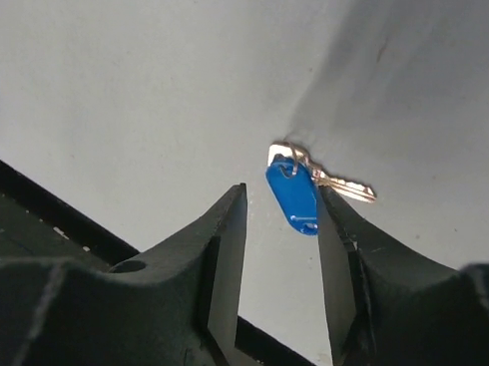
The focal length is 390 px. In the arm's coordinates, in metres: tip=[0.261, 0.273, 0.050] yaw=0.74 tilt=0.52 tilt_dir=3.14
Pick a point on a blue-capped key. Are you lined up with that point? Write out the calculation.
Blue-capped key: pixel (290, 181)
Where the gripper would land: (313, 144)
Error right in the image ≈ -0.010 m
Error up in the image ≈ -0.020 m
Image right, in the arm's axes = (cos(yaw), sin(yaw)) = (cos(0.74), sin(0.74)) = (0.738, 0.674)
Image up, in the arm's axes = (-sin(yaw), cos(yaw)) = (-0.674, 0.738)
Move = error right * image right + error up * image up = -0.010 * (0.738, 0.674) + (-0.020) * (-0.674, 0.738) = (0.006, -0.022) m
Target = tip + move = (0.261, 0.273) + (0.006, -0.022) = (0.267, 0.251) m
Distance to move = sqrt(0.006^2 + (-0.022)^2) = 0.023 m
Lined up (within 0.02 m)? 0.023 >= 0.02, so no
